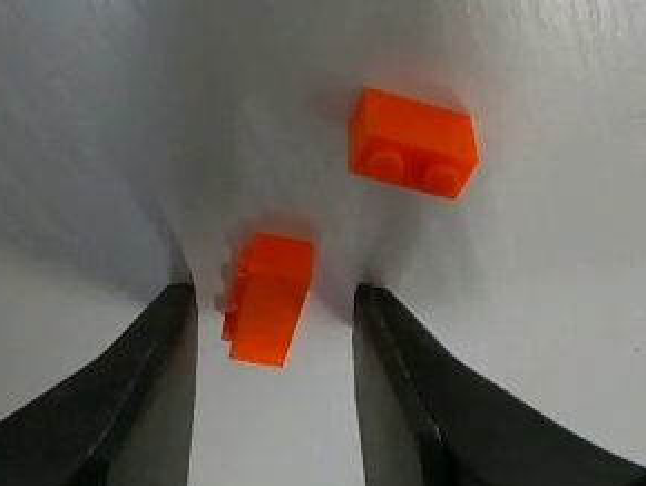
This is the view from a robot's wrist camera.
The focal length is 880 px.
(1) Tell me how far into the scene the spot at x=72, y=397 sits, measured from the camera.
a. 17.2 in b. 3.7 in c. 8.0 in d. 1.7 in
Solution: b
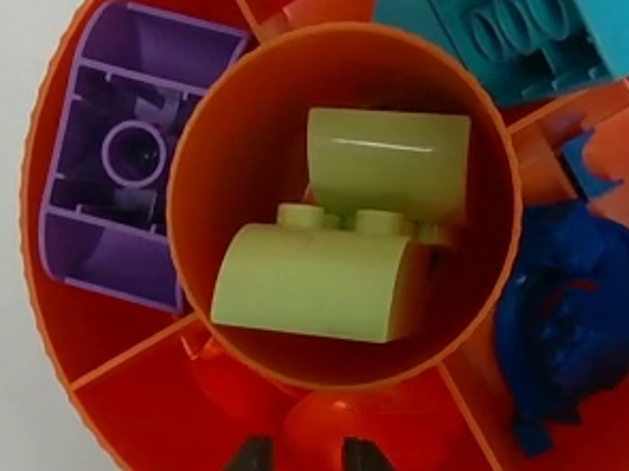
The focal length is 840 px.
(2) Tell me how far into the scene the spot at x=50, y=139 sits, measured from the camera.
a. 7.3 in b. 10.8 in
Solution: a
